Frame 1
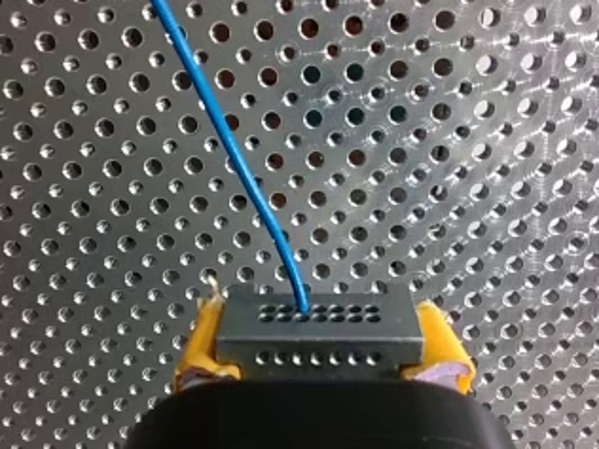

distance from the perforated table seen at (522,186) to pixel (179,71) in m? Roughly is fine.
~0.18 meters
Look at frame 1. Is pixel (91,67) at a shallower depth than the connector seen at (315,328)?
no
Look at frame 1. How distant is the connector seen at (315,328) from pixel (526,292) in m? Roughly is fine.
~0.22 meters
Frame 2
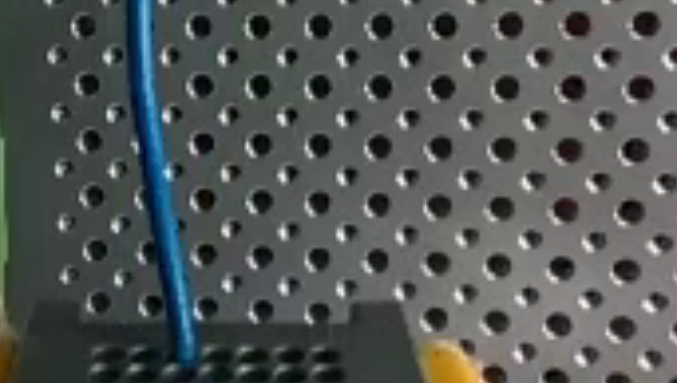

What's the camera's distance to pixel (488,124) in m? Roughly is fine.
~0.40 meters
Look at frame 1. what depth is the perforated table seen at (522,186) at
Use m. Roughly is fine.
~0.28 meters
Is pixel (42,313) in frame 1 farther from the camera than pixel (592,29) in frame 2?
no
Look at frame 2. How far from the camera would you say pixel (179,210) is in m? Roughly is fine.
~0.41 meters
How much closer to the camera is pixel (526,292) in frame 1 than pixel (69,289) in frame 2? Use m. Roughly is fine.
0.12 meters
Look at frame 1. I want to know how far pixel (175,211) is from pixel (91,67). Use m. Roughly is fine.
~0.08 meters
